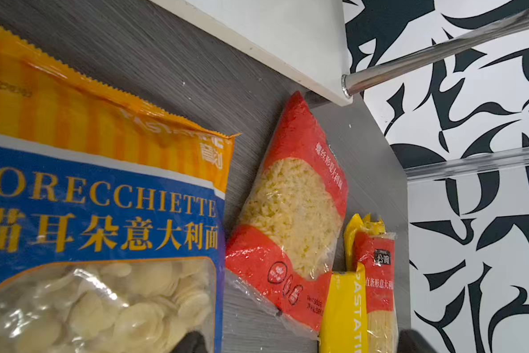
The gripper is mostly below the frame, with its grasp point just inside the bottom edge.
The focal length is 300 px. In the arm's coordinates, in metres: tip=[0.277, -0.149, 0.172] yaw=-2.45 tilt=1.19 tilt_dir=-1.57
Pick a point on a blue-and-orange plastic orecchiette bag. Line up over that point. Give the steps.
Blue-and-orange plastic orecchiette bag: at (43, 250)
Spot straight below the gripper: (124, 328)
Offset right in the picture ~ -0.040 m
Offset up in the picture ~ 0.032 m
Picture right, in the arm's axes = (cos(yaw), sin(yaw)) = (cos(-2.45), sin(-2.45)) = (-0.770, -0.638)
Picture up, in the arm's axes = (-sin(yaw), cos(yaw)) = (0.638, -0.770)
Move = offset right * picture right + offset up * picture up = -0.040 * (-0.770, -0.638) + 0.032 * (0.638, -0.770) = (0.051, 0.001) m
Target = tip + move = (0.277, -0.149) + (0.051, 0.001) = (0.328, -0.148) m
Distance to move = sqrt(0.051**2 + 0.001**2) = 0.051 m
Lined up before moving (within 0.02 m)? 0.051 >= 0.02, so no
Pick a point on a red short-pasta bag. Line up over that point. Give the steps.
Red short-pasta bag: at (280, 248)
Spot straight below the gripper: (124, 328)
Offset right in the picture ~ 0.148 m
Offset up in the picture ~ 0.052 m
Picture right, in the arm's axes = (cos(yaw), sin(yaw)) = (cos(-2.45), sin(-2.45)) = (-0.770, -0.638)
Picture up, in the arm's axes = (-sin(yaw), cos(yaw)) = (0.638, -0.770)
Move = offset right * picture right + offset up * picture up = 0.148 * (-0.770, -0.638) + 0.052 * (0.638, -0.770) = (-0.081, -0.134) m
Target = tip + move = (0.277, -0.149) + (-0.081, -0.134) = (0.196, -0.283) m
Distance to move = sqrt((-0.081)**2 + (-0.134)**2) = 0.157 m
Lined up before moving (within 0.02 m)? 0.157 >= 0.02, so no
